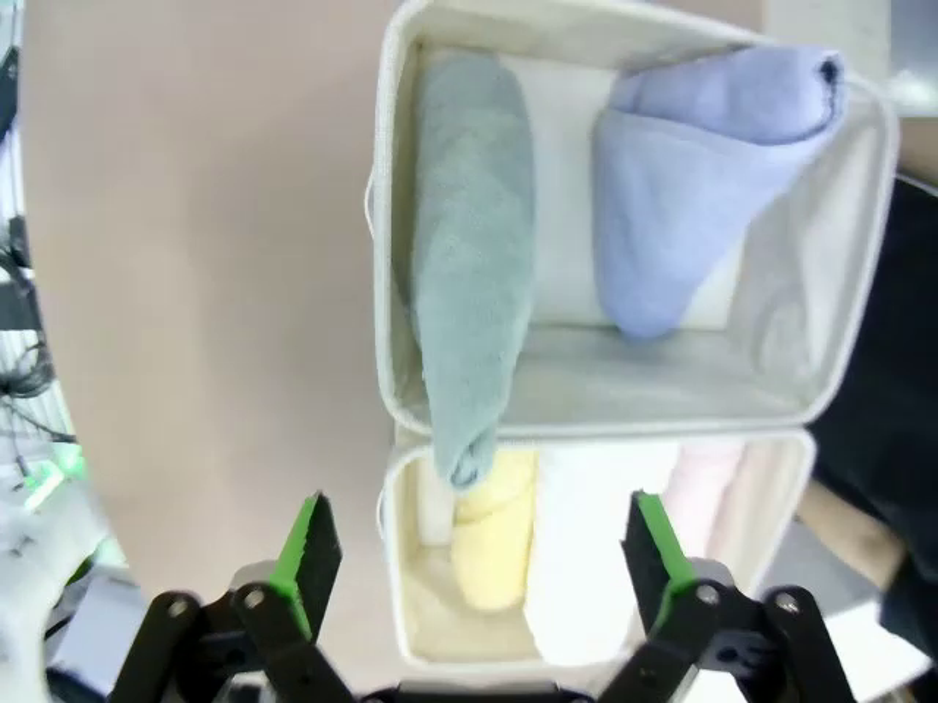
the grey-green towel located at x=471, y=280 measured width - 2.4 in
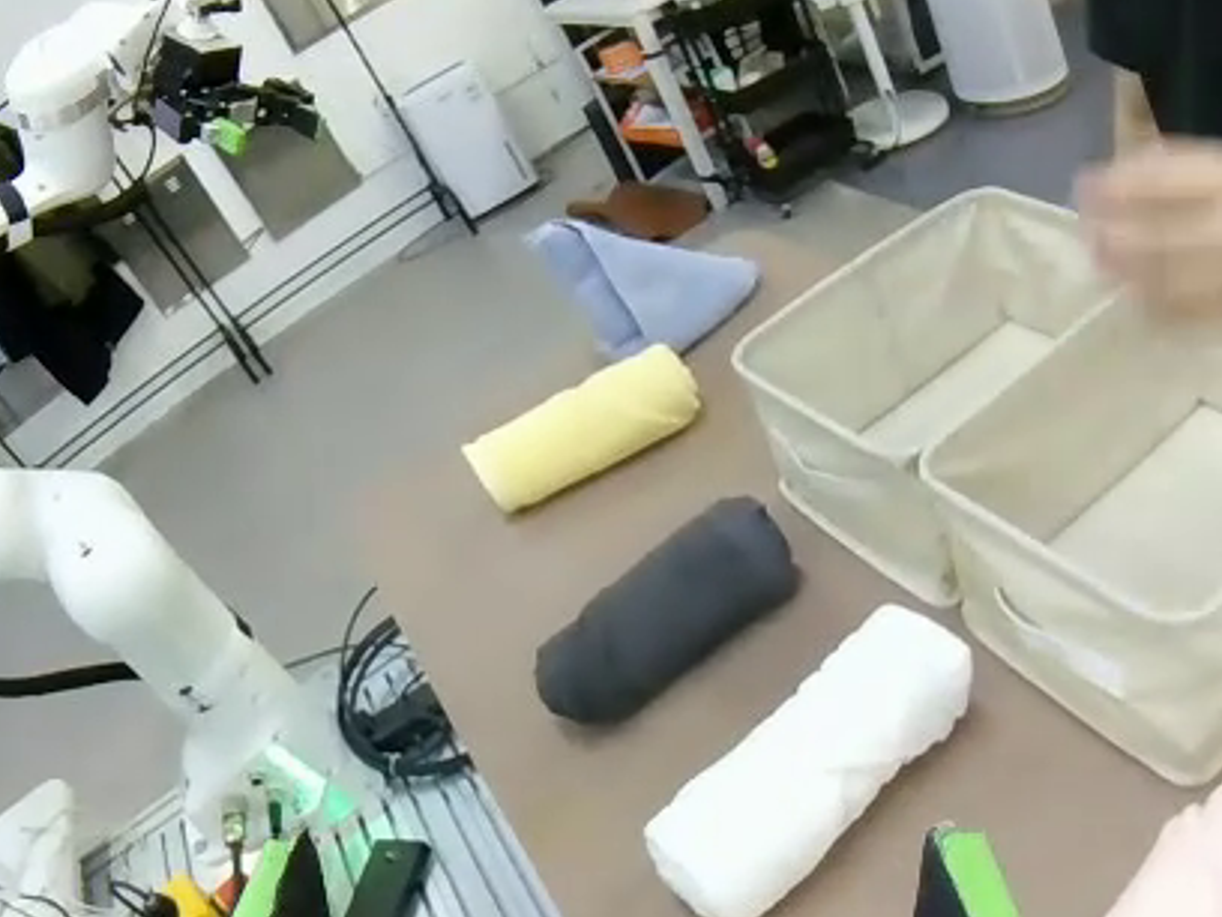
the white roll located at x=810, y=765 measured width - 3.1 in
